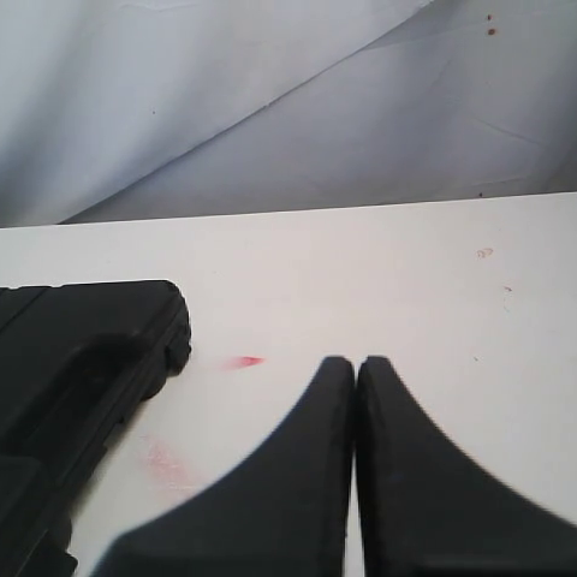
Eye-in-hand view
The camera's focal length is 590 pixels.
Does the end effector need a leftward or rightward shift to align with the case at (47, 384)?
left
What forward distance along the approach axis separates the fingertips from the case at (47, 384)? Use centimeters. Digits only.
23.2
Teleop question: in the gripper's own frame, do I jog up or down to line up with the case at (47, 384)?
down
